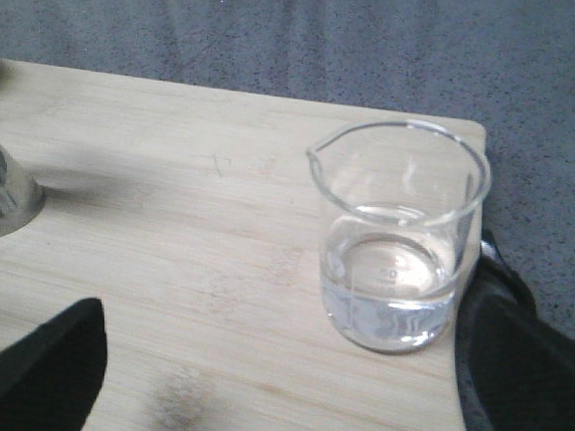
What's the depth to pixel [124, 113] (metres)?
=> The camera is 0.281m from pixel [124, 113].
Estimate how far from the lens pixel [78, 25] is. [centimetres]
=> The depth is 44.2cm.
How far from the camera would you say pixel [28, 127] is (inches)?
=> 10.8in, roughly.
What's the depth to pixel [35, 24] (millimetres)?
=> 448mm or so.
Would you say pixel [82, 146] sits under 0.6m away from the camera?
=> yes
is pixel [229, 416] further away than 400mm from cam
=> no
